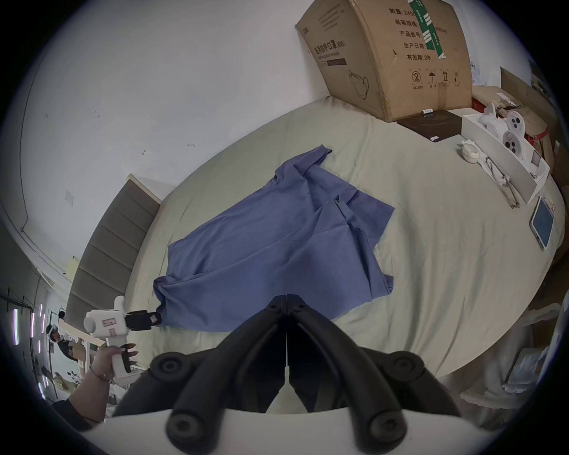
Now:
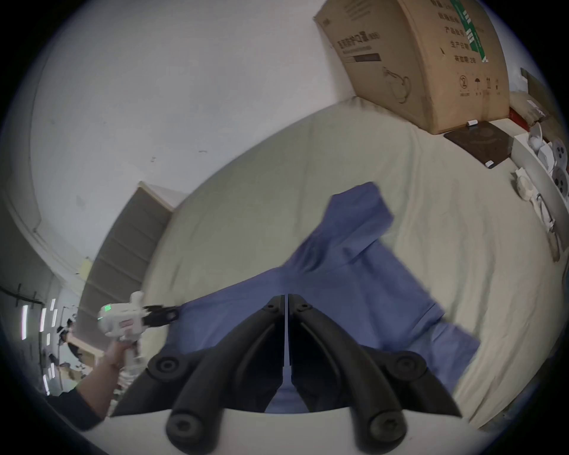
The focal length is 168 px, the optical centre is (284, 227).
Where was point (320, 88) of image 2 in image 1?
[297, 89]
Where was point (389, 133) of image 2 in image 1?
[349, 123]
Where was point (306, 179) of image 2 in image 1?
[280, 160]
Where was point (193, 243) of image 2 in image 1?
[183, 221]
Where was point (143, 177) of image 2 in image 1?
[132, 170]
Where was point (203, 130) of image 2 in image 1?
[192, 126]
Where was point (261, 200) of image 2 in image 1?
[243, 180]
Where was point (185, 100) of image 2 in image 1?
[177, 98]
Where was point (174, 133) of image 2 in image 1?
[166, 128]
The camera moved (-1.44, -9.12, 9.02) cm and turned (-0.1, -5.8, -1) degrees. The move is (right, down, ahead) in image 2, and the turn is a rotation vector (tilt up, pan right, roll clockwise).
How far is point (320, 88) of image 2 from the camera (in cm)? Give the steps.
In image 1: (297, 89)
Lens distortion: too large to triangulate
Estimated depth ≈ 66.0 cm
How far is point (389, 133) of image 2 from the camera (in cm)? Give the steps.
In image 1: (349, 123)
Lens distortion: too large to triangulate
Estimated depth ≈ 36.4 cm
